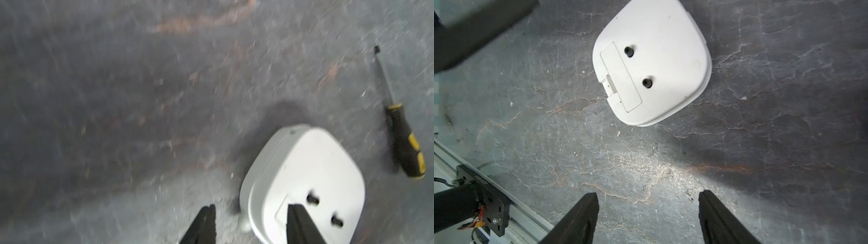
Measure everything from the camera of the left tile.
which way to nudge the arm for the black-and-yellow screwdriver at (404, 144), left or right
right
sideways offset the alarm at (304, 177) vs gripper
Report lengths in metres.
0.04 metres right
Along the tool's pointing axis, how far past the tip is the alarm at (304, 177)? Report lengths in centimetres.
6 centimetres
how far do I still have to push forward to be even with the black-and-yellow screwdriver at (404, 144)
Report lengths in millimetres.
142 millimetres
